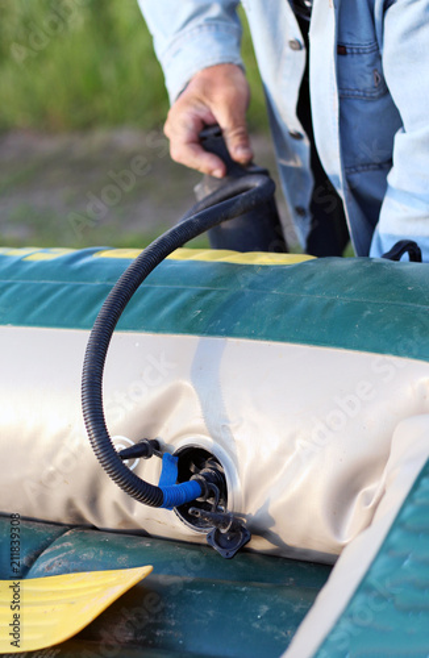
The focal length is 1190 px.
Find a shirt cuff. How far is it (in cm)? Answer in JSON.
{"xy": [199, 54], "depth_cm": 148.1}
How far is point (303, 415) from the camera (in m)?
1.02
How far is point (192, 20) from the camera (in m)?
1.50
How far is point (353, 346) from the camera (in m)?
1.03
